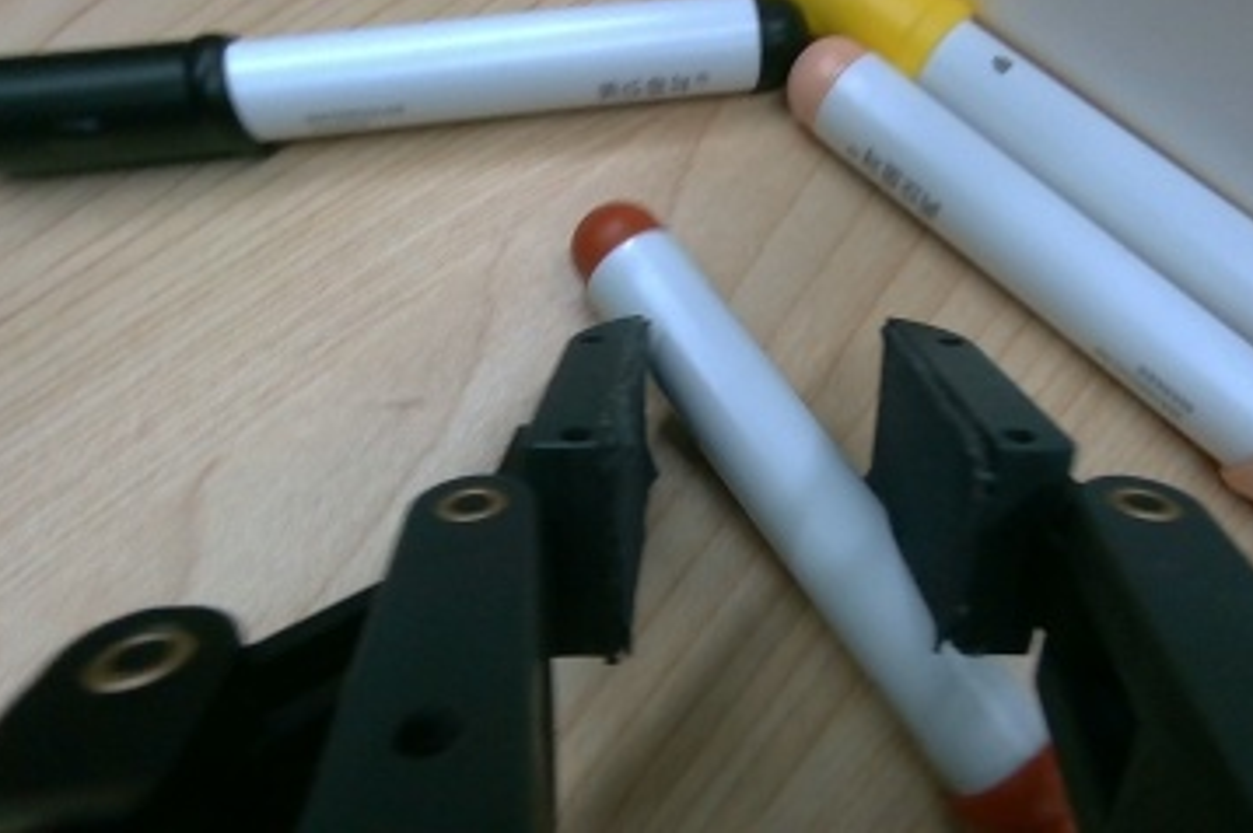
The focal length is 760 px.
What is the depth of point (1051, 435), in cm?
7.3
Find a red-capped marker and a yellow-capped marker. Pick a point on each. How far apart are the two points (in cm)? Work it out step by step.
Red-capped marker: at (771, 470), depth ≈ 9.9 cm
Yellow-capped marker: at (1181, 222), depth ≈ 11.1 cm
Gap across the image ≈ 7.1 cm
Depth gap = 11.1 − 9.9 = 1.2 cm
Distance = √(gap across the image² + depth gap²) = √(7.1² + 1.2²) = 7.2 cm
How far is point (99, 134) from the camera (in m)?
0.112
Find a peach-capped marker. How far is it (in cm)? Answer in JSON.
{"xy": [1100, 299], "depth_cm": 10.7}
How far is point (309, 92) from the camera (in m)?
0.114
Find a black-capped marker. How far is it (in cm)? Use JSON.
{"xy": [376, 71], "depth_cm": 11.5}
